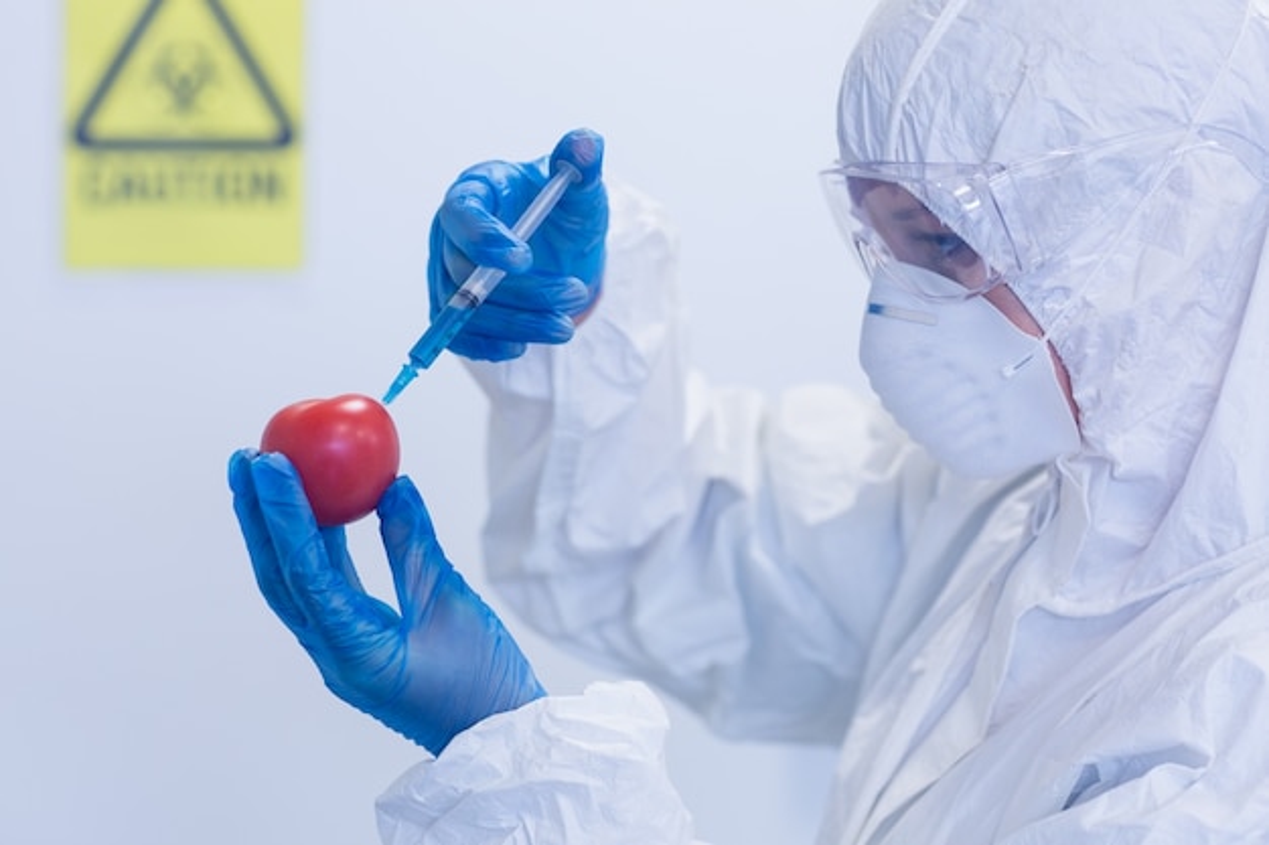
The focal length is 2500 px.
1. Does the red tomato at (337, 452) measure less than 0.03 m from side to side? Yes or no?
No
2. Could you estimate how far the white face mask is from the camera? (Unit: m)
1.23 m
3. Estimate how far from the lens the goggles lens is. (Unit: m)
1.22 m
